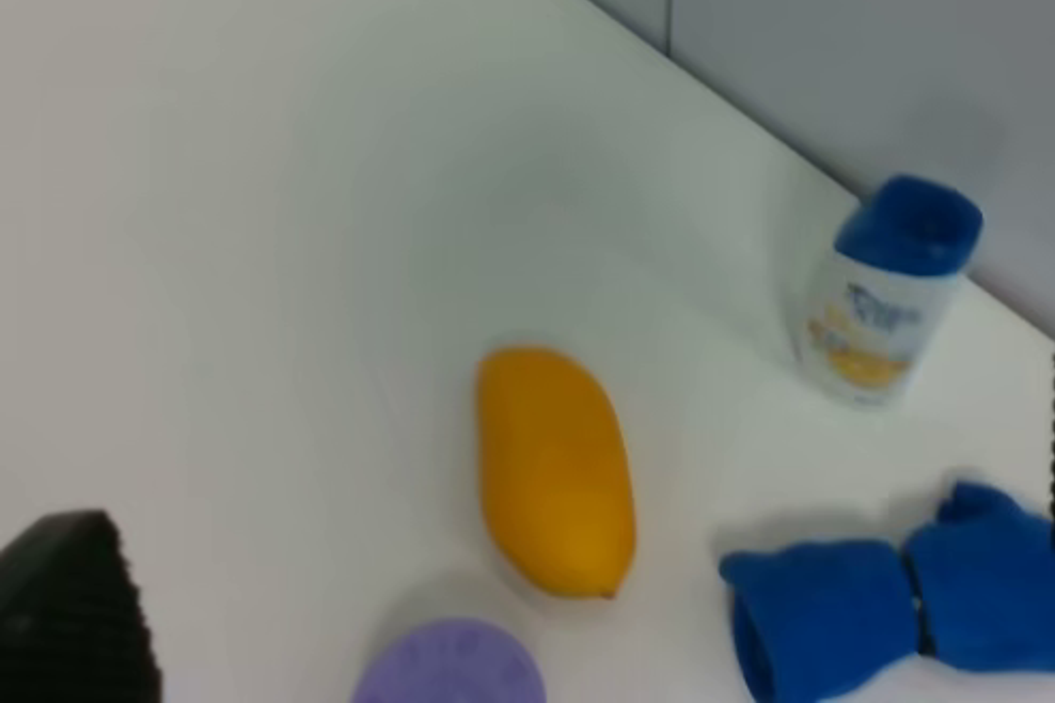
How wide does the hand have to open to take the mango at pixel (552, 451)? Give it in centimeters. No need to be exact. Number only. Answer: 6
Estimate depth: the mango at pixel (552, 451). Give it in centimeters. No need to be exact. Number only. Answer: 52
